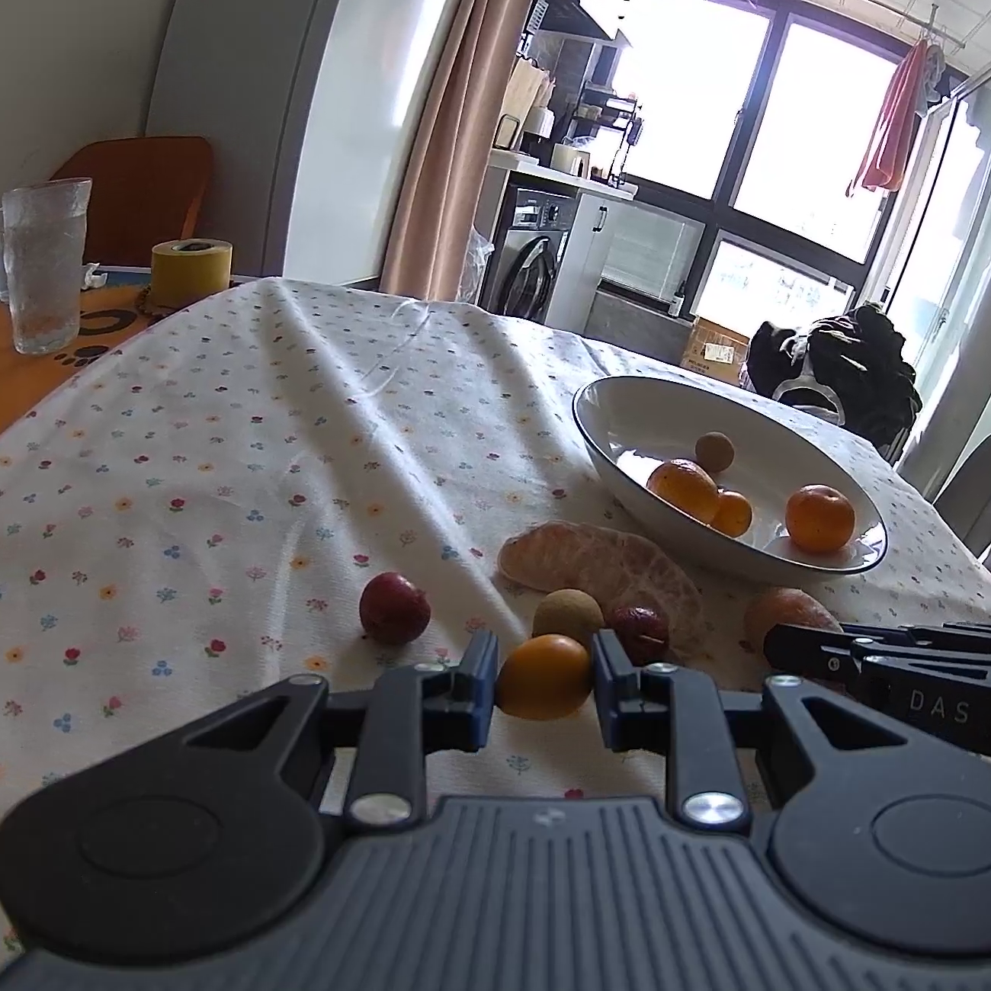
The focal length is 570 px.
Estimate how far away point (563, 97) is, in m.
2.336
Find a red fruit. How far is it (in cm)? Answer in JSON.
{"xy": [394, 610], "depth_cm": 18.4}
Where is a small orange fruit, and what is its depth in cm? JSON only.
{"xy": [818, 511], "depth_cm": 30.4}
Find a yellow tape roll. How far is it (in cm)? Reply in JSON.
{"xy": [191, 270], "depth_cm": 39.1}
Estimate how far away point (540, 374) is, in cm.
44.1
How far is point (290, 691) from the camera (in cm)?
8.7
